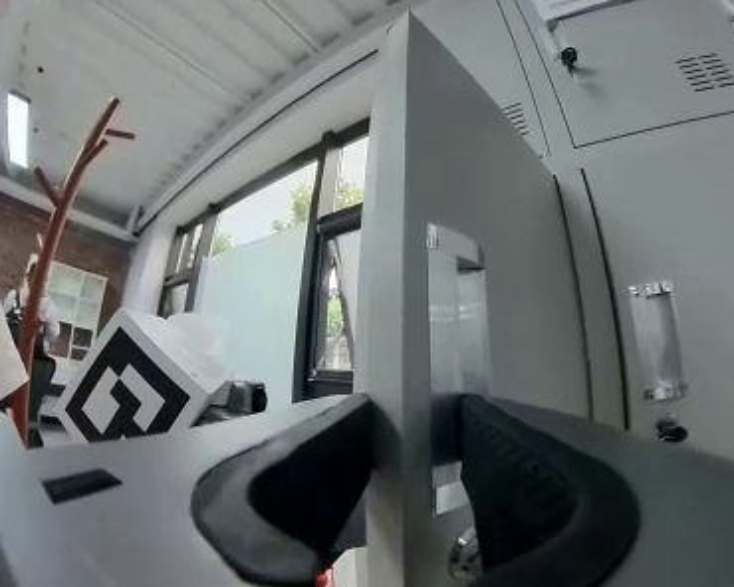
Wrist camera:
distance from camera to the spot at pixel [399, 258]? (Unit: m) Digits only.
0.108
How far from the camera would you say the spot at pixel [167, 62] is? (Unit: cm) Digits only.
149.6
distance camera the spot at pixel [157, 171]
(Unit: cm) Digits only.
271.8
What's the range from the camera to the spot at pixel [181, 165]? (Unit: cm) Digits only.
263.3
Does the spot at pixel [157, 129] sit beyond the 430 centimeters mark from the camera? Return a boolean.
False
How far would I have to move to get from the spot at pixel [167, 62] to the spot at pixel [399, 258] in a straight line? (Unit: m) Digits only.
2.445
